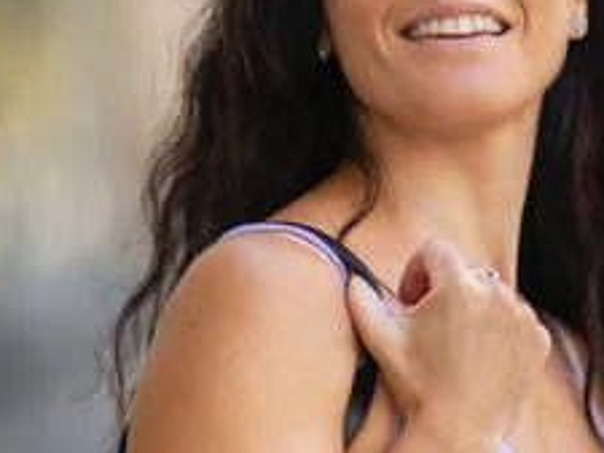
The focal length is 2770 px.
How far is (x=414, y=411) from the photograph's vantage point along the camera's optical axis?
220cm

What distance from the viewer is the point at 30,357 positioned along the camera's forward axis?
19.6 meters

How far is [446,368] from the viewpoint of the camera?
2.21 metres

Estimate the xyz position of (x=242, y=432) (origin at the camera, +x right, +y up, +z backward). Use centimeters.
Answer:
(-5, -16, -215)

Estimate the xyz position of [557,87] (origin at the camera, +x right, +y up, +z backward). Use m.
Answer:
(0.26, 0.14, -2.86)

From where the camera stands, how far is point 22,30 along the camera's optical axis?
23824 mm

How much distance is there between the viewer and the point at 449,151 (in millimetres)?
2505

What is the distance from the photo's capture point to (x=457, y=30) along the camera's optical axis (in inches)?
94.6

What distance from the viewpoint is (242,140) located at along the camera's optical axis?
103 inches

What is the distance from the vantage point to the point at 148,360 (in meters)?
2.24

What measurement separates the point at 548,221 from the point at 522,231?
0.11 feet

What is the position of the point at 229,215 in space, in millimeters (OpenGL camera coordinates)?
(-68, 10, -2616)

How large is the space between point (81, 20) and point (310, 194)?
24.4 meters

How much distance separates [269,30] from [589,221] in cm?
50

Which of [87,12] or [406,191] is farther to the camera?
[87,12]

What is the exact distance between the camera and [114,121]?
28031 millimetres

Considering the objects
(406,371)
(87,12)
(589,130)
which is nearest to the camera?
(406,371)

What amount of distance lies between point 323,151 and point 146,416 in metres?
0.49

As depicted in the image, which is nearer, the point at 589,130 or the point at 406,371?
the point at 406,371

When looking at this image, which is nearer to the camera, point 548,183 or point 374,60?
point 374,60

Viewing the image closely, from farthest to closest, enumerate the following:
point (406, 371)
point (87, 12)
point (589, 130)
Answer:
point (87, 12) → point (589, 130) → point (406, 371)

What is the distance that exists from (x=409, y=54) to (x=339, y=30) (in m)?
0.08

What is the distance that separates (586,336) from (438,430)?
0.70 m
